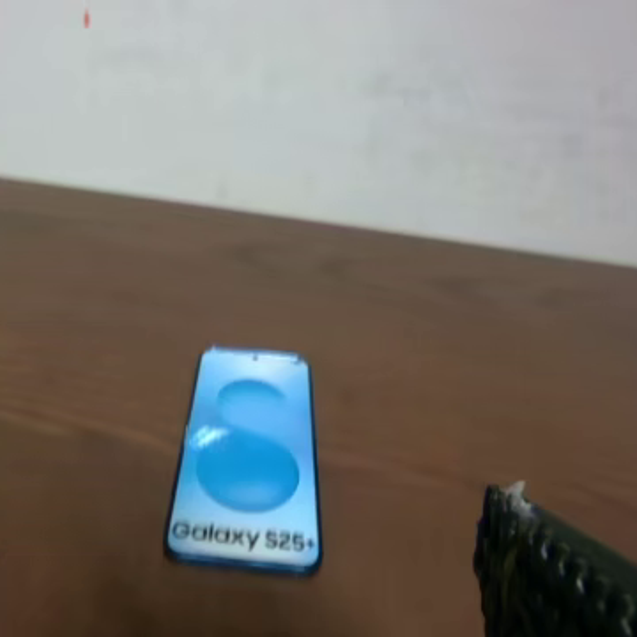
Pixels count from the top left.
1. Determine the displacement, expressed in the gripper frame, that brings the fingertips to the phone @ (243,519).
right by 0.003 m, down by 0.139 m, forward by 0.138 m
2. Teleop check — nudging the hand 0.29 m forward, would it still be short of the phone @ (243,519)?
no
